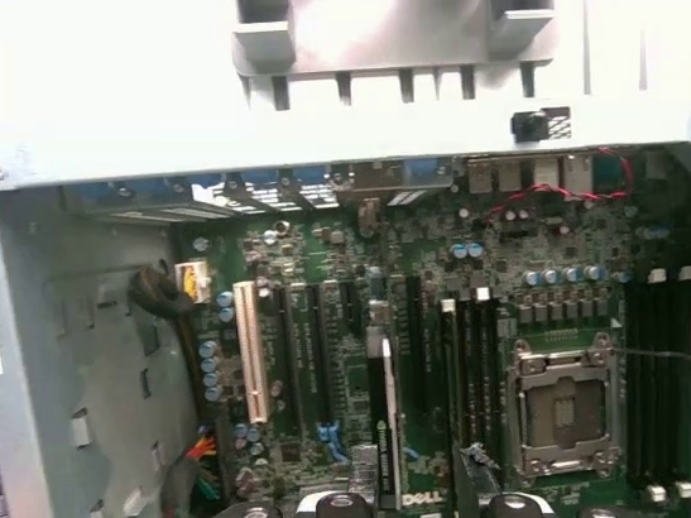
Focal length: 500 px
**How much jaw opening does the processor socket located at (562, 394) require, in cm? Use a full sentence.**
The physical width of the processor socket located at (562, 394) comes out to 7.7 cm.

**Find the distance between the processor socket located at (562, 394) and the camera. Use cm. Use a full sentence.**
The z-distance from the camera to the processor socket located at (562, 394) is 32.9 cm.

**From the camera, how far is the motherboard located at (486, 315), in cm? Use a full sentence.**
The z-distance from the camera to the motherboard located at (486, 315) is 31.5 cm.

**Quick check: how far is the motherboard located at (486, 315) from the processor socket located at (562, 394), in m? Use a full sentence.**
The vector from the motherboard located at (486, 315) to the processor socket located at (562, 394) has a length of 0.076 m.

